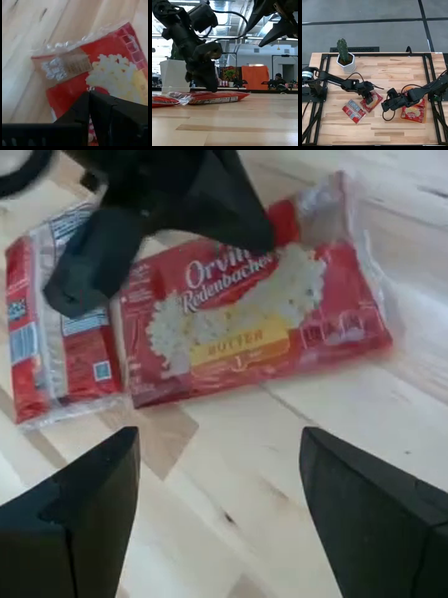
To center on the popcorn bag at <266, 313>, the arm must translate right.
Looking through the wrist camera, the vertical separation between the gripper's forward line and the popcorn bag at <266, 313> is 0.009 metres up.
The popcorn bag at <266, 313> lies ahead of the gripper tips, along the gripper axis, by 0.130 metres.
